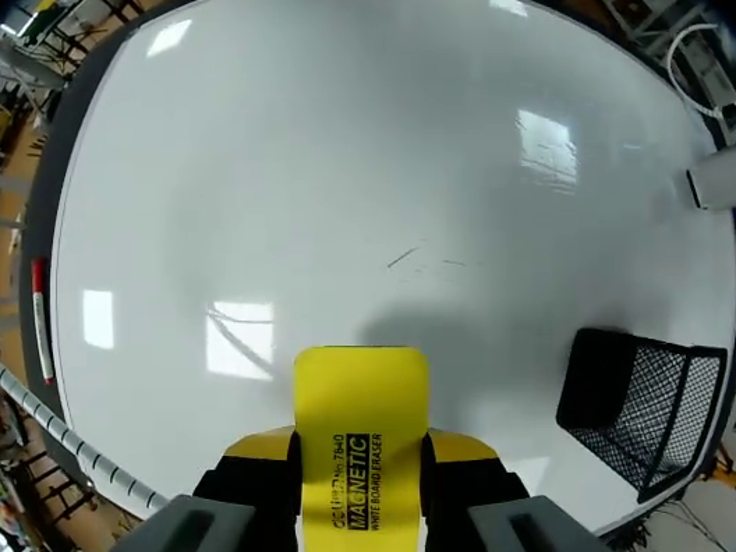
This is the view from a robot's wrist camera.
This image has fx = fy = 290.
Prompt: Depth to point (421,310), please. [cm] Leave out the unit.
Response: 16.3

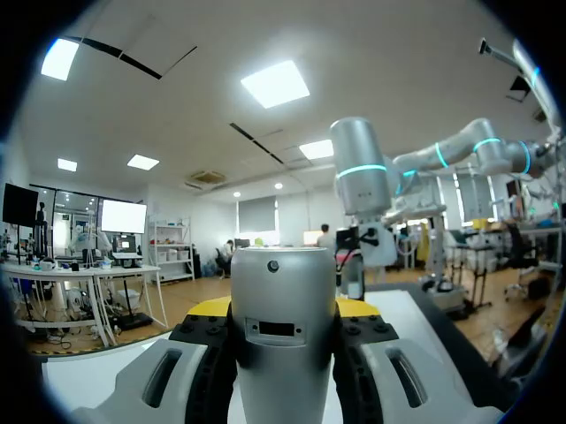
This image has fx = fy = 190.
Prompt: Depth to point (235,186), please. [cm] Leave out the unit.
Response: 485.3

